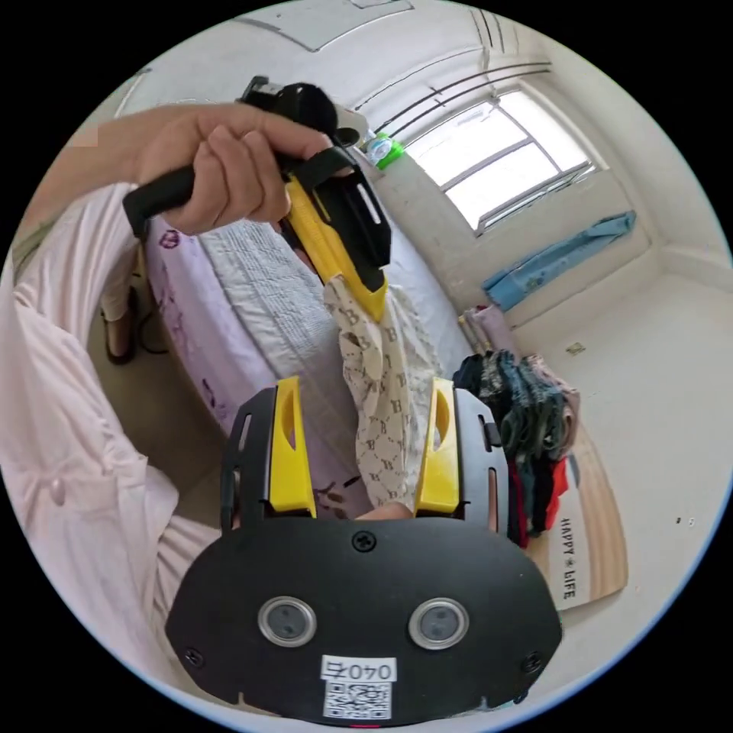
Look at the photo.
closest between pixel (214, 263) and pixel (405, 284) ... pixel (214, 263)
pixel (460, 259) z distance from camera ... 1719 mm
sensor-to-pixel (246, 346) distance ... 271 mm
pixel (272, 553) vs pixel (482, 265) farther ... pixel (482, 265)
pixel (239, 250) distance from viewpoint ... 305 mm
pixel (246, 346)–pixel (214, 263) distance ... 158 mm
